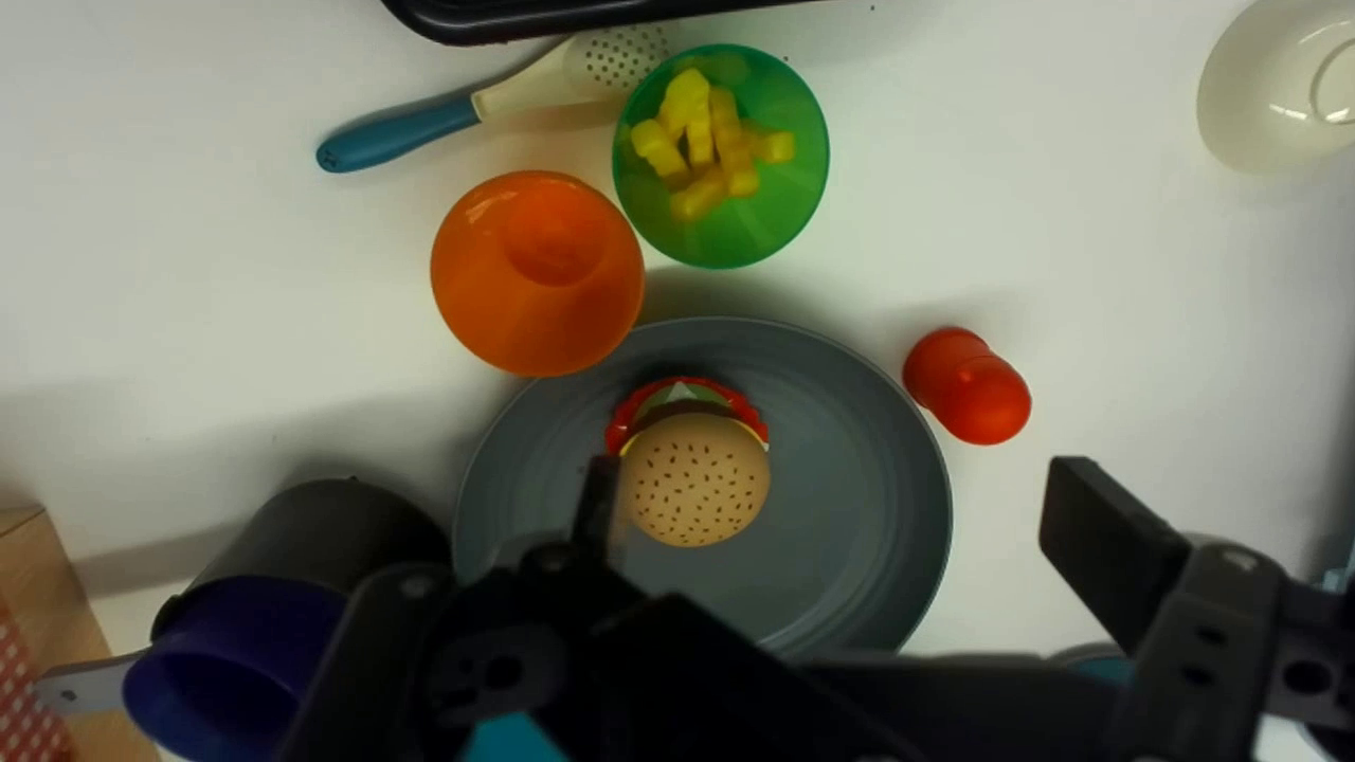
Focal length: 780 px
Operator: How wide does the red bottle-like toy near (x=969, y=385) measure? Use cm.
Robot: Looks like 3.9 centimetres.
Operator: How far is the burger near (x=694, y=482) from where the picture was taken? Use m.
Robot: Looks like 0.334 metres.
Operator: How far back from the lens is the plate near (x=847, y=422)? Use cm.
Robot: 39.9 centimetres from the camera.
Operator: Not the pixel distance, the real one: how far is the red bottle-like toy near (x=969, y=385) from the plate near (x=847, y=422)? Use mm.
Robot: I'd say 71 millimetres.
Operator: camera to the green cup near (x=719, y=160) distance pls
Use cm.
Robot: 33.4 centimetres.
